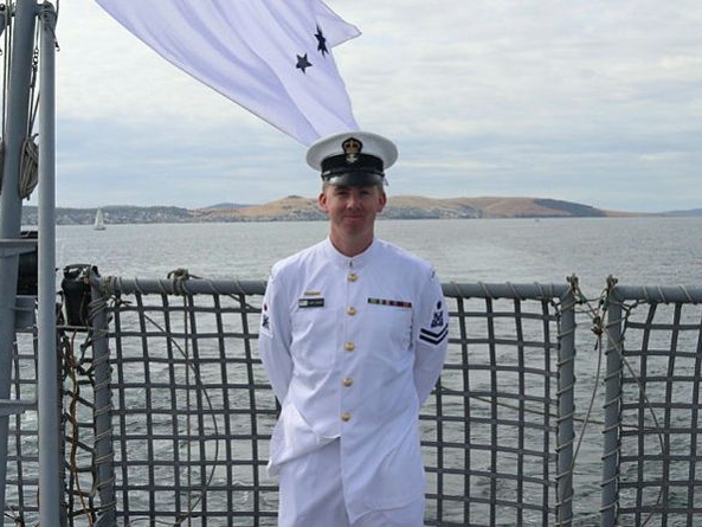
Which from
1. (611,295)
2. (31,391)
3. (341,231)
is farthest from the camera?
(31,391)

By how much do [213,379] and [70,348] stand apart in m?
12.4

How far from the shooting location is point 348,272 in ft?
11.3

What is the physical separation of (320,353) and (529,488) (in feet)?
28.5

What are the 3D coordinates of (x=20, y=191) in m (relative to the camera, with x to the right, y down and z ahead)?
(-1.33, -0.29, 4.01)

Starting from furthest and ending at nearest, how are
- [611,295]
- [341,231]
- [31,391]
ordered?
[31,391], [611,295], [341,231]

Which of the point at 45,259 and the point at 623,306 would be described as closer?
the point at 45,259

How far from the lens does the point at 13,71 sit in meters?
3.93

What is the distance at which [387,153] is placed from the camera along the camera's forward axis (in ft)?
11.5

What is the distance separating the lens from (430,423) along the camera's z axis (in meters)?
15.2

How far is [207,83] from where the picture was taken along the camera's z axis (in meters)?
3.94

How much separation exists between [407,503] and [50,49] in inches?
85.4

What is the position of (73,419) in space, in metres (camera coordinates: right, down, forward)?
(-1.42, 0.80, 5.10)

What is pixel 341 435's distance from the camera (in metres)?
3.32

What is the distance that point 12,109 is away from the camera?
3.99 meters

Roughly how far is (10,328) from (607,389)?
2757mm

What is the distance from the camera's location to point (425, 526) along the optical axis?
4867 millimetres

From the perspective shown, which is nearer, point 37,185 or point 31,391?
point 37,185

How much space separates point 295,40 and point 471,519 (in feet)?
24.8

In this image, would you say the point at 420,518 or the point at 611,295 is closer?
the point at 420,518

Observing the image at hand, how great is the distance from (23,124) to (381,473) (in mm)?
2027

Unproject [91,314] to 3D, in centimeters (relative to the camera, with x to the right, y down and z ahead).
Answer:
(-132, 26, 506)

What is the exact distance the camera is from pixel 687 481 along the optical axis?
4.96 m
